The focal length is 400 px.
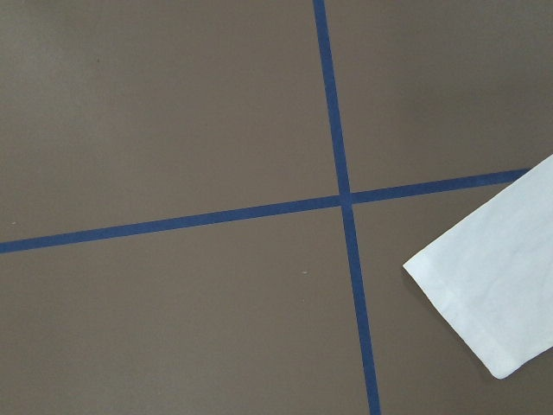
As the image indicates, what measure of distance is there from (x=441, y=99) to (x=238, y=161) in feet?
0.625

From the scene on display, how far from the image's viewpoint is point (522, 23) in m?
0.354

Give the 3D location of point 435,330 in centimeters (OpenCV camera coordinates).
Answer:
(14.2, 10.8, 35.8)

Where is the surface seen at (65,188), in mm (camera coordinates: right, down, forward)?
(-199, -20, 378)

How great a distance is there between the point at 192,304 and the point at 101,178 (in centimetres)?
14.5

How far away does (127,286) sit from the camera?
0.374m

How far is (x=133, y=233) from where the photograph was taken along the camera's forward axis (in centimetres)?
37.4

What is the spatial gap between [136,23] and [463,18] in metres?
0.298

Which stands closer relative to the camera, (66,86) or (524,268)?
(524,268)

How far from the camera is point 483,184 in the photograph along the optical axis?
35.6cm

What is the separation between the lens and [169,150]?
372 millimetres

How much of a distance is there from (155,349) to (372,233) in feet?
0.743

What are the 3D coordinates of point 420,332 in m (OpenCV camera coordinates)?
(0.128, 0.109, 0.358)

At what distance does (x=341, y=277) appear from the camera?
1.188 ft

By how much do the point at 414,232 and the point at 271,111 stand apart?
168 mm

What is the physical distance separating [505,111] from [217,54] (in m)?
0.263

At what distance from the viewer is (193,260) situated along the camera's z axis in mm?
370

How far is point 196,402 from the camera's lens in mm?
370

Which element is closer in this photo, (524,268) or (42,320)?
(524,268)

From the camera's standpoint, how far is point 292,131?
365mm
